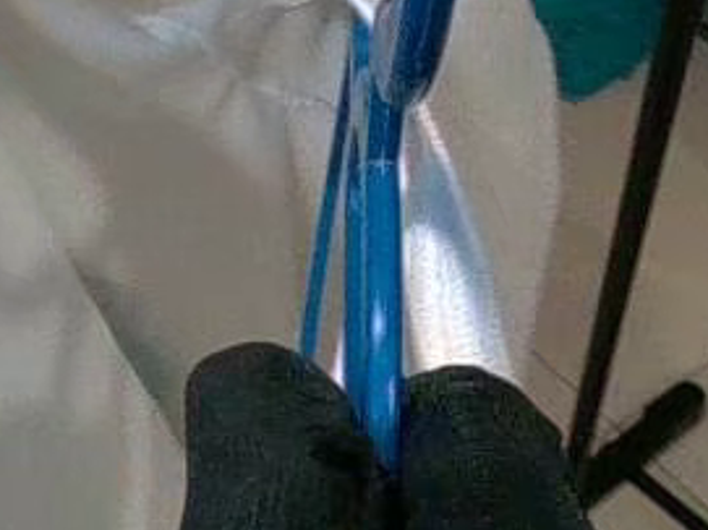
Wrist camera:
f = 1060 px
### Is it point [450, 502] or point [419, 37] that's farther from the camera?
Point [419, 37] is more distant.

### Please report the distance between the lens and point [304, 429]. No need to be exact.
Depth: 76 millimetres.

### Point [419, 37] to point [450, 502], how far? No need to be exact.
Straight line: 44 millimetres.

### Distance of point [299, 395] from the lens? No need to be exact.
82 millimetres from the camera.

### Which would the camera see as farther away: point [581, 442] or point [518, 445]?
Point [581, 442] is further.

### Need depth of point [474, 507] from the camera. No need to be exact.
72 millimetres from the camera.

